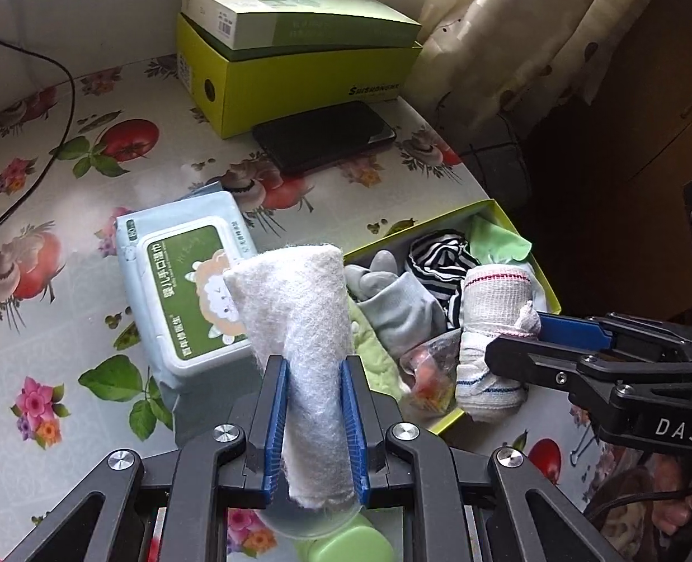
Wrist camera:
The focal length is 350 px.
> Distance from camera to the spot at (418, 261): does it exceed 20 cm? (yes/no)
yes
> Between the spot at (93, 224) and the spot at (331, 129), which is further from where the shot was taken?
spot at (331, 129)
> Estimate depth: the spot at (465, 245). (in centimetres) Number only.
30.8
> How far apart, point to point, are the spot at (564, 357) and the spot at (93, 224), in centimetres? Number only.
34.7
> From this vantage point, how far off is the spot at (269, 8), in centimetres? Number only.
22.1
> State how much farther from the camera the spot at (408, 339) is than the spot at (564, 357). (in centimetres) Number only.
13.3
